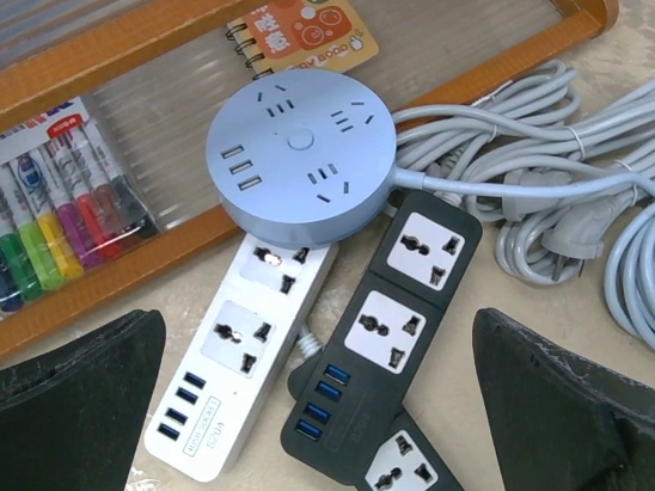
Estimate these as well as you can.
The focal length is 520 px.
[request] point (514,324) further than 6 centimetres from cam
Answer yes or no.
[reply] yes
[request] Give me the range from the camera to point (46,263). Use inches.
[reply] Roughly 12.0 inches.
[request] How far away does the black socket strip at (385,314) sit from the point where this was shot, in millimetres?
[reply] Maybe 276 millimetres.
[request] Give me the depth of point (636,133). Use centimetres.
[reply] Roughly 33.2 centimetres.
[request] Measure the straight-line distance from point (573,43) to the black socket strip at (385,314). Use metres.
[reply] 0.243 metres or so.
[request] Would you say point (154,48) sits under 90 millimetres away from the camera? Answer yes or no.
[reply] no
